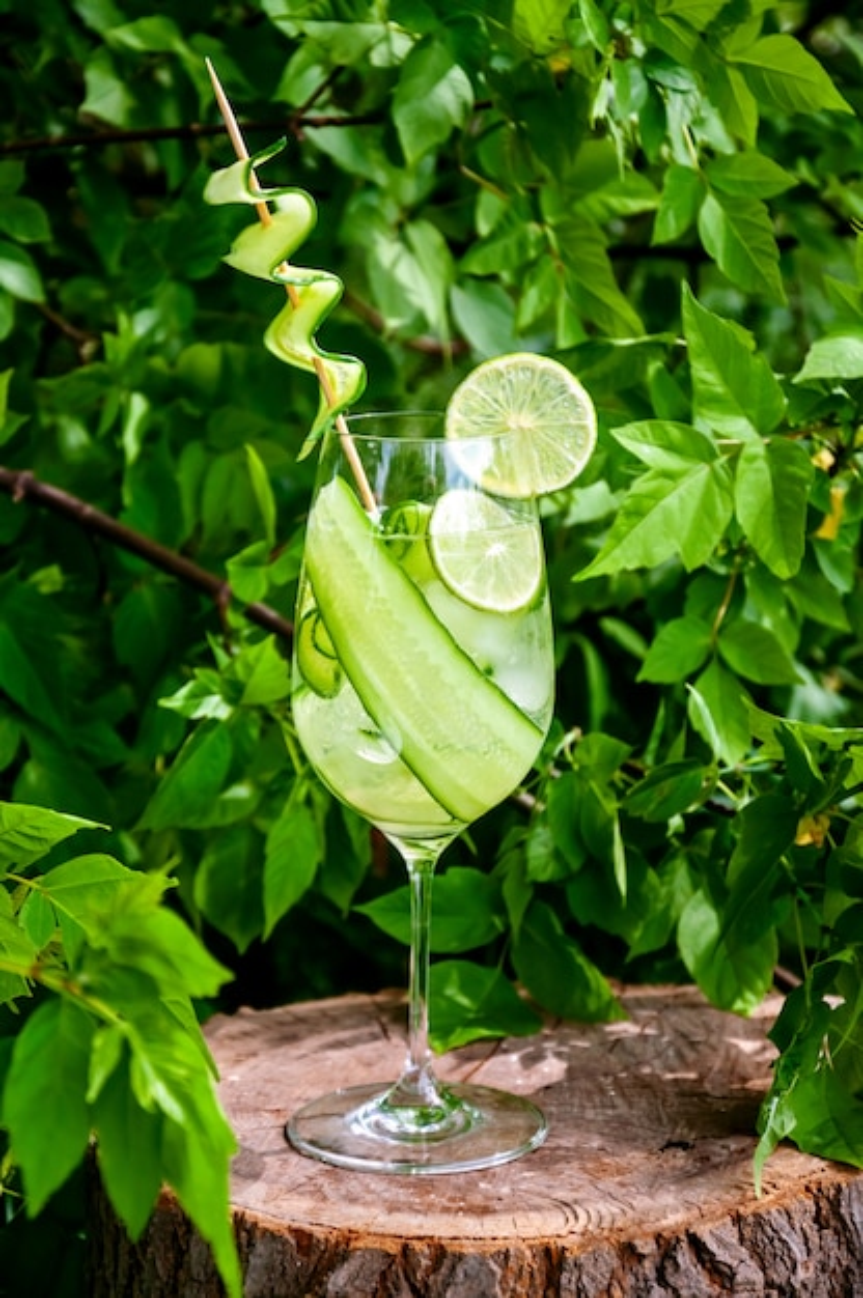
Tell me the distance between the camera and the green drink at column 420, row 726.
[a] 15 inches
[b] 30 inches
b
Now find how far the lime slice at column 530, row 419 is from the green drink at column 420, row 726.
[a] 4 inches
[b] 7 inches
a
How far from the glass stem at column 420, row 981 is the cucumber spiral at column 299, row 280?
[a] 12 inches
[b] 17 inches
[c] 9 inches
c
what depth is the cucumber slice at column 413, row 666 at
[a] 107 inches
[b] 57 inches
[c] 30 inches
c
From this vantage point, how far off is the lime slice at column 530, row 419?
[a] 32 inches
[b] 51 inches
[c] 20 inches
a
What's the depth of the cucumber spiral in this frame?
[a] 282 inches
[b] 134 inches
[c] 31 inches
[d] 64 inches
c
